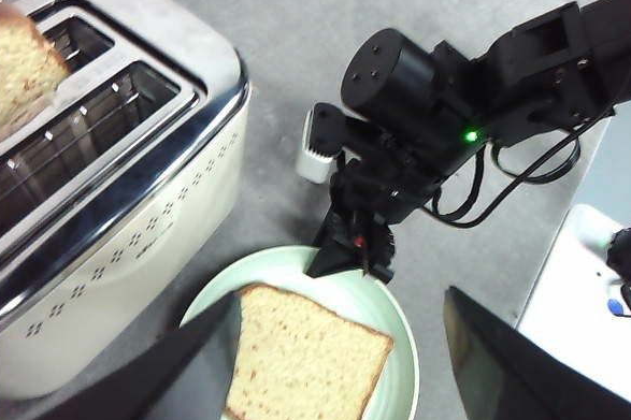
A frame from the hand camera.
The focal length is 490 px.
Q: To widen the gripper's gap from the bread at (x=303, y=367), is a move to the left or to the right needed?
[A] left
[B] right
A: [B]
Q: is the plate at (x=407, y=356) on the left or right of the robot's hand in this shot?
[A] left
[B] right
A: [B]
Q: In the photo, which way is toward the bread at (x=303, y=367) for the gripper, vertically speaking?
[A] up
[B] down
A: [B]
